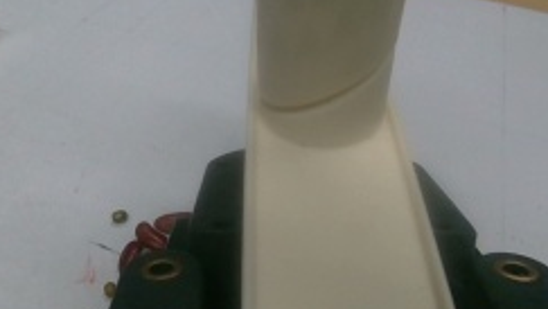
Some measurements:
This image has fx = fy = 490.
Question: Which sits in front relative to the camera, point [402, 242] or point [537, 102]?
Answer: point [402, 242]

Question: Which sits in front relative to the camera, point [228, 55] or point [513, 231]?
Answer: point [513, 231]

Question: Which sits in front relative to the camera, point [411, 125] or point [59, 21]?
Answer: point [411, 125]

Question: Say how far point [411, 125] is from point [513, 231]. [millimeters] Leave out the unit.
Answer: 70

